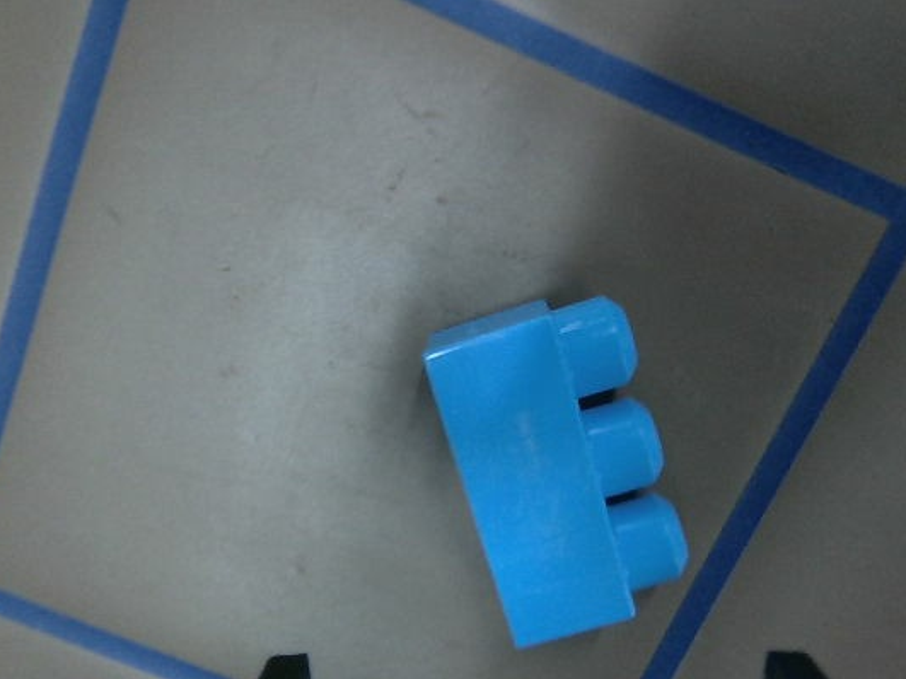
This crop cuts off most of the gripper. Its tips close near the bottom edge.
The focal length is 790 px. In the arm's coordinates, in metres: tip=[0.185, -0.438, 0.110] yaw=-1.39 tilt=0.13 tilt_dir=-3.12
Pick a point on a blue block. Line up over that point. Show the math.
Blue block: at (541, 461)
Spot straight below the gripper: (529, 522)
Offset right in the image ≈ 0.003 m
Offset up in the image ≈ 0.019 m
Image right, in the arm's axes = (cos(yaw), sin(yaw)) = (cos(-1.39), sin(-1.39)) = (0.180, -0.984)
Image up, in the arm's axes = (-sin(yaw), cos(yaw)) = (0.984, 0.180)
Move = offset right · image right + offset up · image up = 0.003 · (0.180, -0.984) + 0.019 · (0.984, 0.180) = (0.019, 0.000) m
Target = tip + move = (0.185, -0.438) + (0.019, 0.000) = (0.204, -0.438) m
Length of the move = √(0.019² + 0.000²) = 0.019 m
Lined up already (within 0.02 m)? 0.019 < 0.02, so yes
